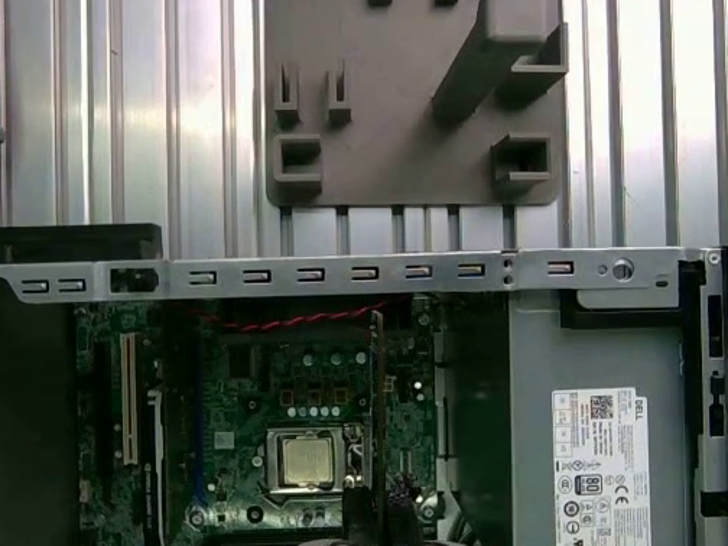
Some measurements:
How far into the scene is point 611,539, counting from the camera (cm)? Approximately 25.2 cm
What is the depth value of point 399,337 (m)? Approximately 0.392 m
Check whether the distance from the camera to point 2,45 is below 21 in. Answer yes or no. Yes
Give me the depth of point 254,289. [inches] Approximately 9.1 in
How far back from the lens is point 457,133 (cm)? Approximately 40.8 cm
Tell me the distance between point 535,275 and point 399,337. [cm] Approximately 16.5 cm
